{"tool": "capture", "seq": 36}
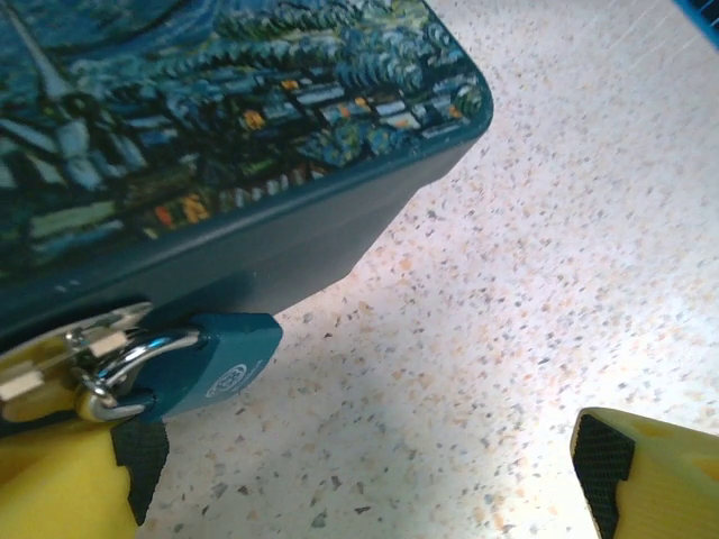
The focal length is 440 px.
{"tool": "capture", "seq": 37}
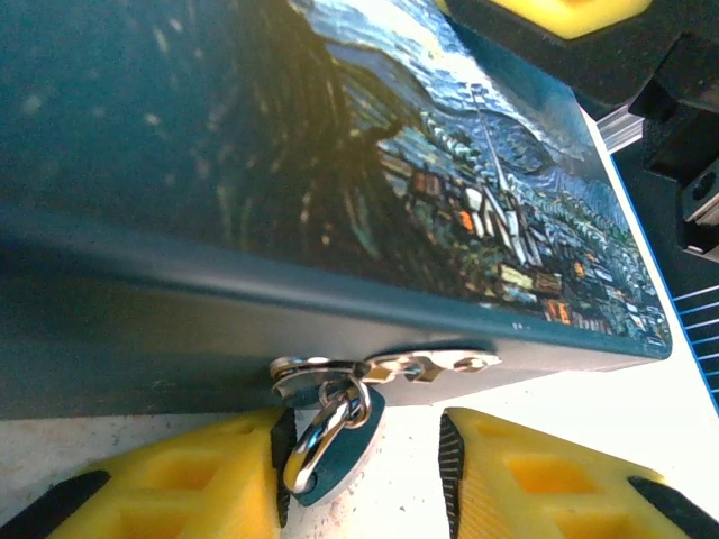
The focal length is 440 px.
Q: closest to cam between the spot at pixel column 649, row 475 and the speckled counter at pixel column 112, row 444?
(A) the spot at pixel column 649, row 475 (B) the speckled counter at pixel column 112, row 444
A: A
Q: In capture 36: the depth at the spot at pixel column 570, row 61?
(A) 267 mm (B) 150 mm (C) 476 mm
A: A
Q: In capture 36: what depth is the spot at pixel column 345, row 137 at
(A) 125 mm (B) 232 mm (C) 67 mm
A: C
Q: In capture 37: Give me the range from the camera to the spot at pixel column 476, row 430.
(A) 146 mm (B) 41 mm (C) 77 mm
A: C
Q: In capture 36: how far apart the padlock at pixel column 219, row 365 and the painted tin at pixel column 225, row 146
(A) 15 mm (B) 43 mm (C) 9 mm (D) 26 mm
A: B
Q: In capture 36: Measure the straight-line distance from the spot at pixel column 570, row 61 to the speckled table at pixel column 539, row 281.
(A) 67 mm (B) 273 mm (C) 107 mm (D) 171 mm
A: D
